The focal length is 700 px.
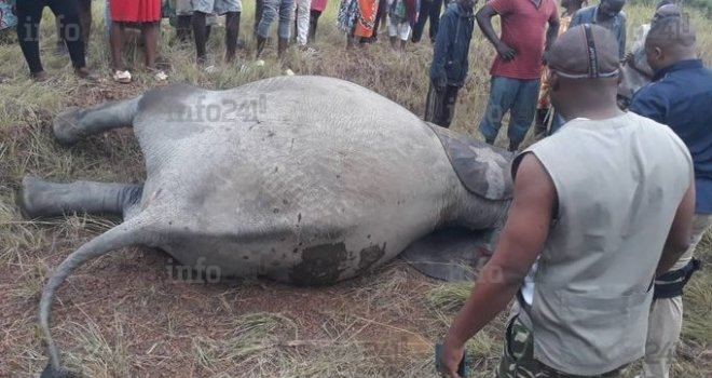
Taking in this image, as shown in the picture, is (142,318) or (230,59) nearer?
(142,318)

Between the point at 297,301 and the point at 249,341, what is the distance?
365mm

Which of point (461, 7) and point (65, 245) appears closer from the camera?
point (65, 245)

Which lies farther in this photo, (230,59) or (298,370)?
(230,59)

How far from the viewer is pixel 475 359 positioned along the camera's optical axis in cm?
302

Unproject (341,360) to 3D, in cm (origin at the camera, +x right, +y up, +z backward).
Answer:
(-6, -72, -293)

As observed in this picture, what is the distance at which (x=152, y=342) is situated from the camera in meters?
2.93

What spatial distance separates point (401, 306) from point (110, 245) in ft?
4.53

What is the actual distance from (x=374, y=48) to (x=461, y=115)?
1.28m

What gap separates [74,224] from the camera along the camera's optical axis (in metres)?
3.62

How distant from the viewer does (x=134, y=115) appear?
12.3ft

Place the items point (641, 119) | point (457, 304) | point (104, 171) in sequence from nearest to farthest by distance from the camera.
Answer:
1. point (641, 119)
2. point (457, 304)
3. point (104, 171)

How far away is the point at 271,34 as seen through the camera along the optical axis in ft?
21.9

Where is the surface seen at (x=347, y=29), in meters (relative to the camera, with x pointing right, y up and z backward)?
(-0.08, 1.57, -6.90)

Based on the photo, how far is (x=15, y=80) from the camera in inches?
181

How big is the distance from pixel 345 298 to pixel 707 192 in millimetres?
1651

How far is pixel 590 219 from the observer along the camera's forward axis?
172cm

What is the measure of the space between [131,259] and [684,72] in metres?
2.59

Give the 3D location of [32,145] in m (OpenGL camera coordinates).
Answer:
(-1.91, 0.26, -4.12)

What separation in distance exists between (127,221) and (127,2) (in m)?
2.35

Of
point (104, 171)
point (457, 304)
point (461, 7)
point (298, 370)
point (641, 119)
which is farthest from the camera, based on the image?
point (461, 7)

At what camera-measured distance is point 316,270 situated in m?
3.25

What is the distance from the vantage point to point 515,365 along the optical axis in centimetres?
201
